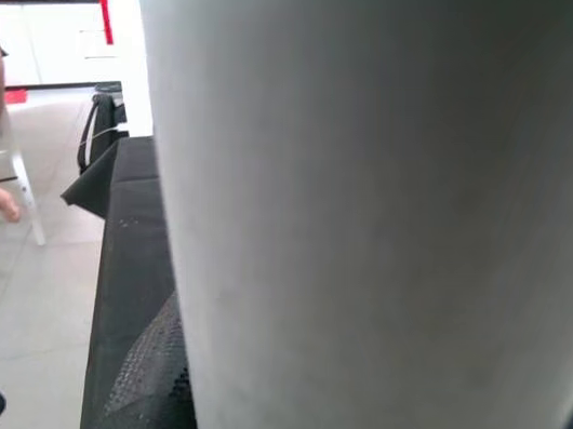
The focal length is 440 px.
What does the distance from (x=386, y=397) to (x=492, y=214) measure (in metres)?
0.028

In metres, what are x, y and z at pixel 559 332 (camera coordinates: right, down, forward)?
(0.034, 0.014, 0.054)

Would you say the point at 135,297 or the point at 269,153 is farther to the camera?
the point at 135,297

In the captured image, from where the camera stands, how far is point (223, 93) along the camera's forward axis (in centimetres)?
4.8

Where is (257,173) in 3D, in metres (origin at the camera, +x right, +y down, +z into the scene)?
(-0.003, -0.005, 0.050)

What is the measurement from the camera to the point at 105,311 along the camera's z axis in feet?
1.183

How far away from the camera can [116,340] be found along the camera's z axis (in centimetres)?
33.9

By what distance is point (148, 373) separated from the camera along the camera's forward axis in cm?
6.6

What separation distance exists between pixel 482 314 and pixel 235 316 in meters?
0.031

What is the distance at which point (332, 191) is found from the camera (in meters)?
0.049

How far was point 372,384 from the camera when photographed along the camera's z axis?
5.8 centimetres

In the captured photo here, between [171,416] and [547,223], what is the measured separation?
55mm

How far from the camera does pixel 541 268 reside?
4.9cm

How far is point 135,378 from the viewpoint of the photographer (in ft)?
0.216

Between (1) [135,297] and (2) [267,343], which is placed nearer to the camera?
(2) [267,343]

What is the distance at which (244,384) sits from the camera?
0.202 feet

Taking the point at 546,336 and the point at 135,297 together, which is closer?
the point at 546,336

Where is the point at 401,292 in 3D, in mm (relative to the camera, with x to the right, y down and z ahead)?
(13, 9, 52)

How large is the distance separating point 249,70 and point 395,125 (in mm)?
16
